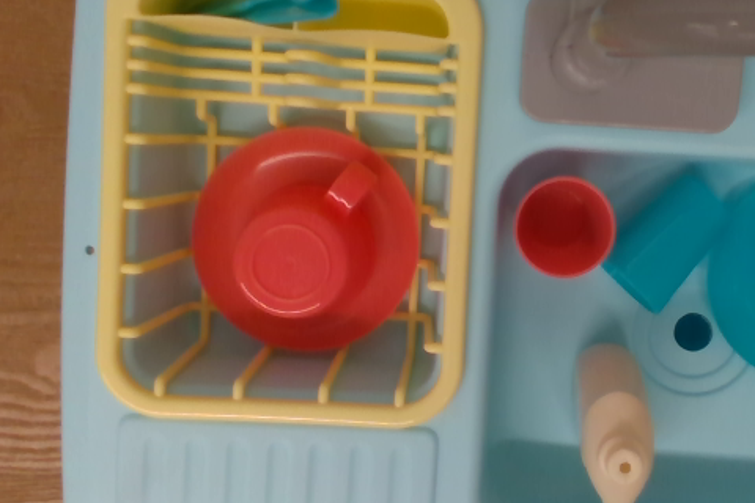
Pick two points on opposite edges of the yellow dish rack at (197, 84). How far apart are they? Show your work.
Physical size ≈ 14.1 cm
Edges: (102, 174), (472, 193)
Size in the image = √((472 - 102)² + (193 - 174)²) = 370 px
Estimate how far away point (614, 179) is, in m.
0.441
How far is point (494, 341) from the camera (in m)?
0.440
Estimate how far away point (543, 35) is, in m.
0.360
